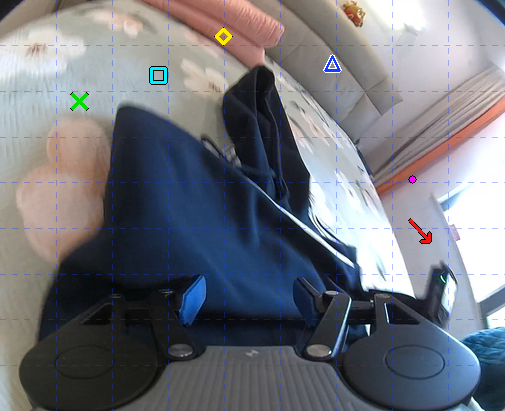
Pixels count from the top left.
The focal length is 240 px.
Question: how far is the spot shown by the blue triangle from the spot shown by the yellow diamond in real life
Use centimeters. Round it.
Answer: Looks like 91 centimetres.

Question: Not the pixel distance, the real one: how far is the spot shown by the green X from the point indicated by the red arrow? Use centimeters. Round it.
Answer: It comes to 209 centimetres.

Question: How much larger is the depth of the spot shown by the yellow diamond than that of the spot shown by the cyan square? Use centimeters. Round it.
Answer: 31 centimetres behind.

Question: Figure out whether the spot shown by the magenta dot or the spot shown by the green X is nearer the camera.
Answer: The spot shown by the green X is the nearer one.

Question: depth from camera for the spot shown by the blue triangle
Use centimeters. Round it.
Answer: Roughly 120 centimetres from the viewpoint.

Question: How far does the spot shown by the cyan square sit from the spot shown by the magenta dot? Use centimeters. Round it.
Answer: Looks like 210 centimetres.

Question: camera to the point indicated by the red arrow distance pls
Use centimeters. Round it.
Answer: Roughly 148 centimetres from the viewpoint.

